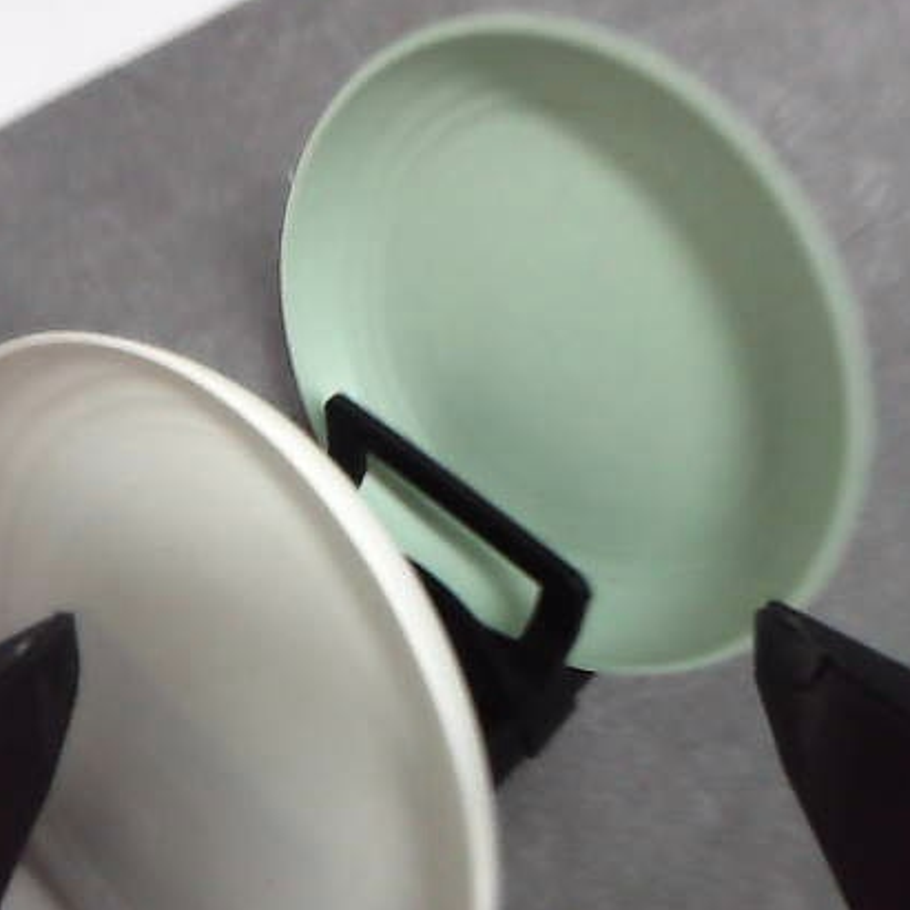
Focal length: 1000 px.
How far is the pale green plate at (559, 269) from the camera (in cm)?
30.0
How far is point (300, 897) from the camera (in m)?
0.249
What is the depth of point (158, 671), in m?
0.269
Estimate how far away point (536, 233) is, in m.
0.316
